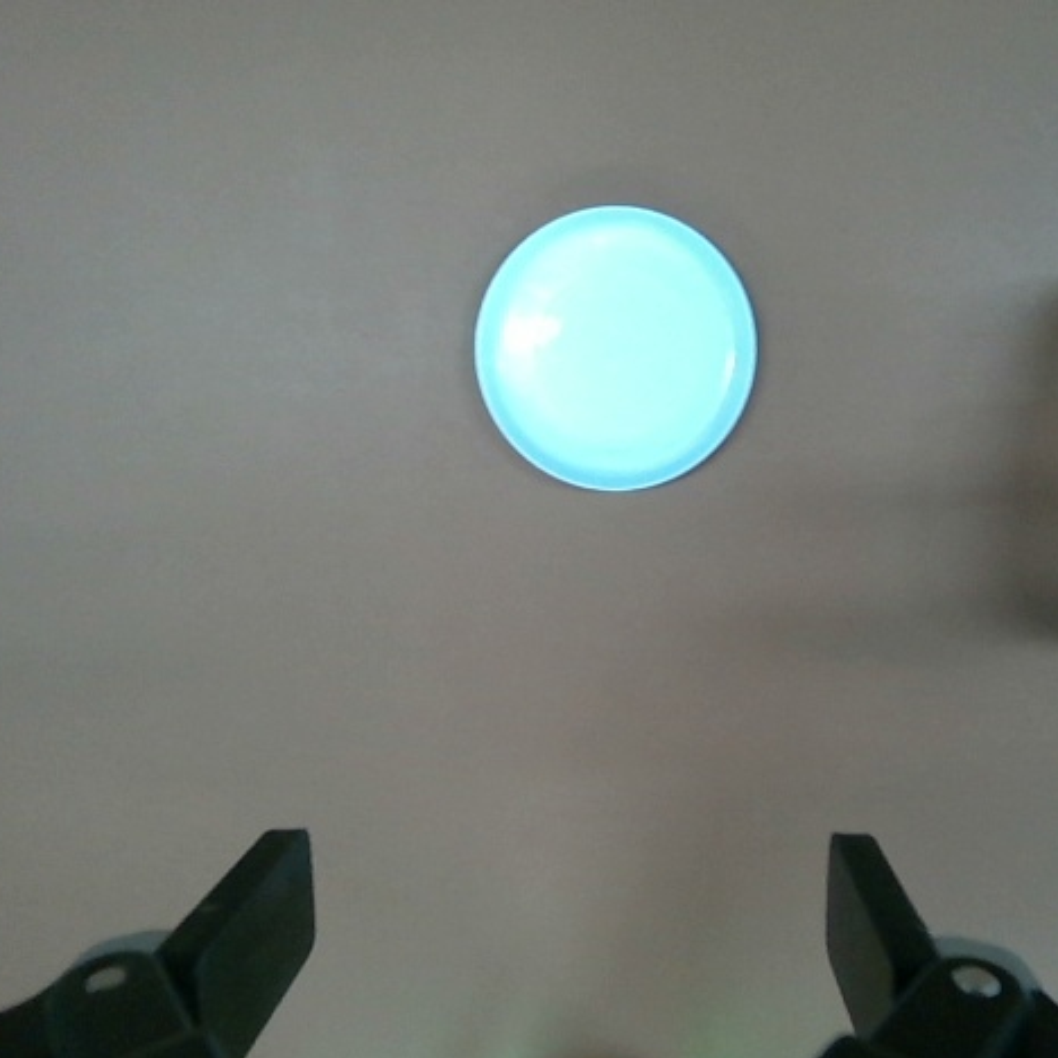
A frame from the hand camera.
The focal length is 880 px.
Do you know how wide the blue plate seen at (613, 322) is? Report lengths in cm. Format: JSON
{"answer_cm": 18.6}

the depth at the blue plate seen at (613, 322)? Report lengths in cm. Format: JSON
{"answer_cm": 58.9}

